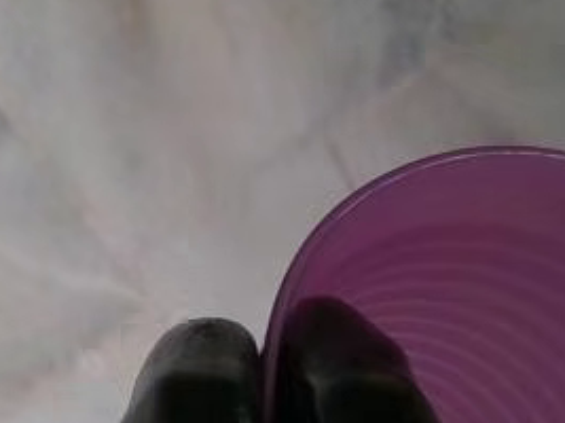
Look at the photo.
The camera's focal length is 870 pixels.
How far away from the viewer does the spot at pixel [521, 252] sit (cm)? ~13.0 centimeters
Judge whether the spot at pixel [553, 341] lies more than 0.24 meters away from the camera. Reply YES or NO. NO
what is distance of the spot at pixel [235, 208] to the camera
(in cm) ~69.0 centimeters
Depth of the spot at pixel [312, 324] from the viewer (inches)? ~3.4 inches
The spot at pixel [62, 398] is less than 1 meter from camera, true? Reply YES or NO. YES
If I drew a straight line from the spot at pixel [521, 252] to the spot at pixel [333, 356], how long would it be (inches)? ~2.4 inches
